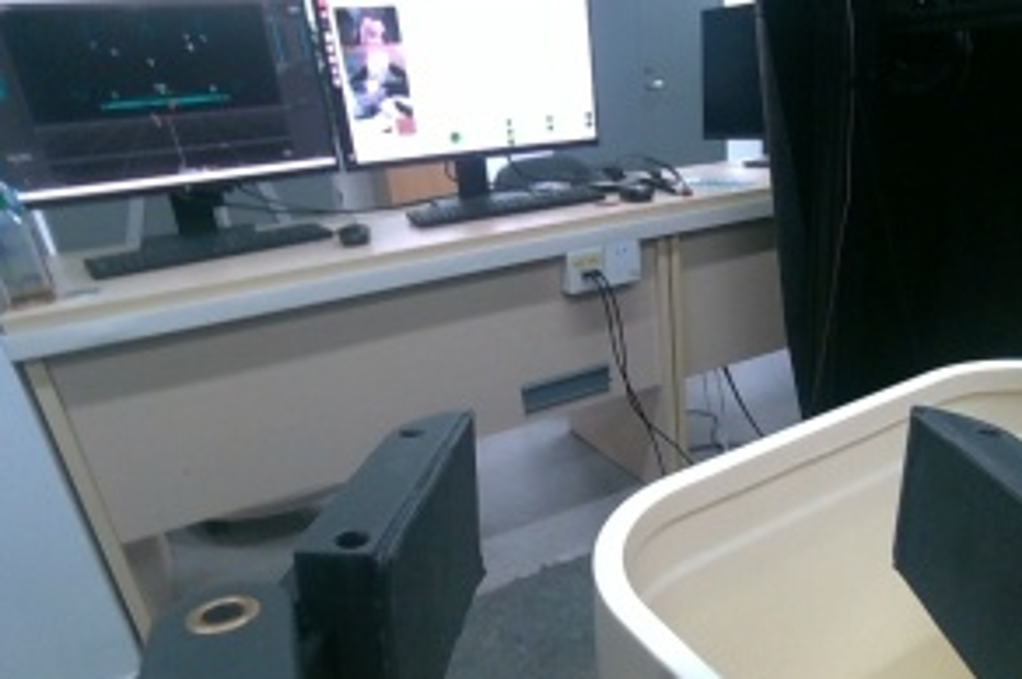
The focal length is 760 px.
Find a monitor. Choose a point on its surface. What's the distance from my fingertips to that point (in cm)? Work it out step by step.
Where the fingertips would meet: pixel (679, 470), depth ≈ 11.4 cm
Monitor: pixel (460, 75), depth ≈ 165.2 cm
Forward = object depth - fingertip depth = 165.2 - 11.4 = 153.8 cm
Right of the fingertips ≈ -34.8 cm
Down from the fingertips ≈ -76.0 cm
Straight-line distance = √(forward² + right² + down²) = √(153.8² + (-34.8)² + (-76.0)²) = 175.0 cm
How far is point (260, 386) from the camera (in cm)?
131.8
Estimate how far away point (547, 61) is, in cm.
172.3
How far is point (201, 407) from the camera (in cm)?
128.2
